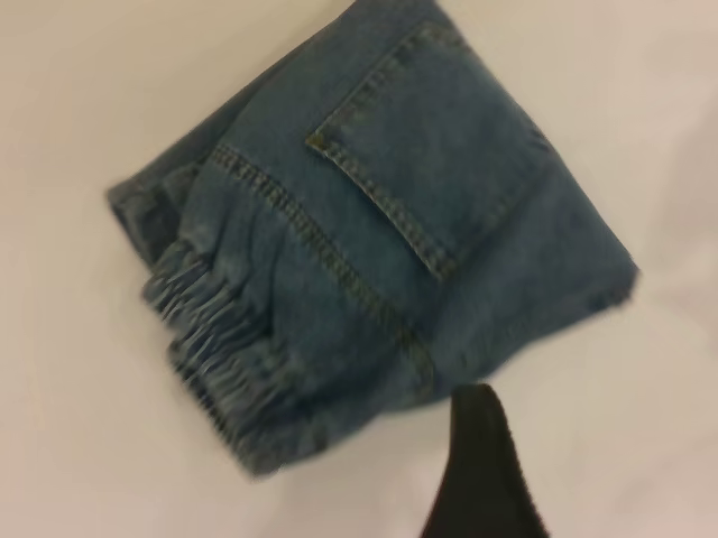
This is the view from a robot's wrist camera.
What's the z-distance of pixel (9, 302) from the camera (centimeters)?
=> Along the camera's viewing axis, pixel (9, 302) is 36.7 cm out.
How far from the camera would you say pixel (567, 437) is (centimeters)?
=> From the viewpoint of this photo, pixel (567, 437) is 40.2 cm away.
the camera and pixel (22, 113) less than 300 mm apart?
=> no
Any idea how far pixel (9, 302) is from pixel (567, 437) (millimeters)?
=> A straight line from pixel (9, 302) to pixel (567, 437) would be 318 mm long.
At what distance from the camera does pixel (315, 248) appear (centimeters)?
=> The depth of pixel (315, 248) is 37.8 cm.
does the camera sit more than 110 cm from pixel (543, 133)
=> no
